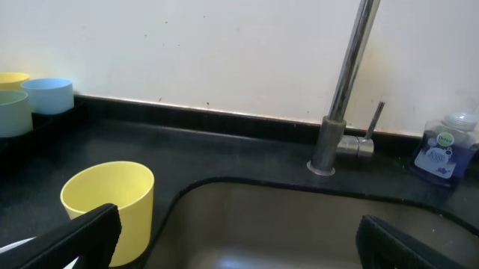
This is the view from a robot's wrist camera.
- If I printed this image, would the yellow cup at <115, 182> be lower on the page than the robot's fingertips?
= no
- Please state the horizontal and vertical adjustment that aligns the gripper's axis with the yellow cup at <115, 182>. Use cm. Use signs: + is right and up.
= [-13.9, -9.7]
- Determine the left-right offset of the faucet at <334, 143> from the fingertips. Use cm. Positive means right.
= +15.8
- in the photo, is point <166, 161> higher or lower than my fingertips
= higher
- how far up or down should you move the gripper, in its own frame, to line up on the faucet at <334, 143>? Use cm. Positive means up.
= -13.0
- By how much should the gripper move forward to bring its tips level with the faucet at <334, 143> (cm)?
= 29.4
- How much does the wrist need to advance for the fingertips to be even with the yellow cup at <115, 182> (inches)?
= 5.6
